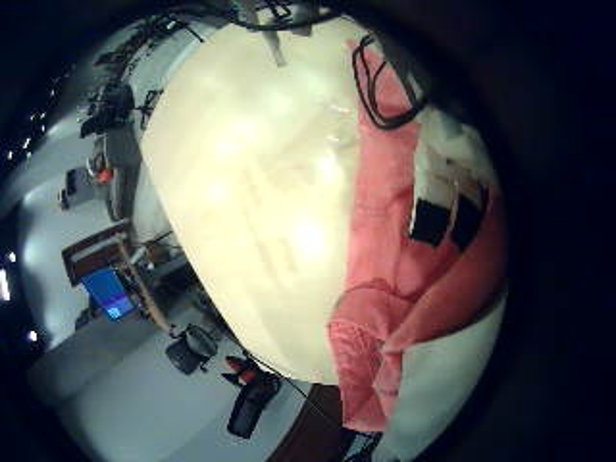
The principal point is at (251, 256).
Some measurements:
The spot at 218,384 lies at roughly 133 centimeters from the camera.
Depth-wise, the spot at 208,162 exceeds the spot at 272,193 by 3 centimeters.
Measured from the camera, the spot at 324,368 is 22 centimeters away.
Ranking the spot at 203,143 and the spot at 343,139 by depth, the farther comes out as the spot at 203,143.
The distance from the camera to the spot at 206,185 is 20 centimeters.
